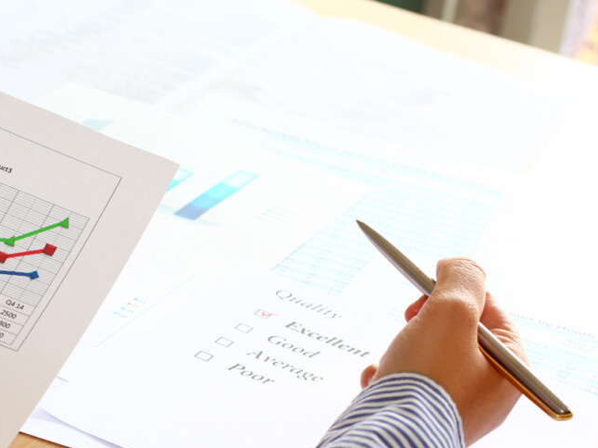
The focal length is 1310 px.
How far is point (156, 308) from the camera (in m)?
0.657
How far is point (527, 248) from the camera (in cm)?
73.5
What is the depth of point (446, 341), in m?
0.560
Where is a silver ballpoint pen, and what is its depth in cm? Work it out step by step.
Pixel: (486, 336)
Edges: (356, 220), (567, 419)
Span in pixels = √((567 − 356)² + (419 − 220)²) = 290 px
Actual span ≈ 12.5 cm
Depth = focal length × actual span / span in pixels = 1310 × 12.5 / 290 = 56.5 cm
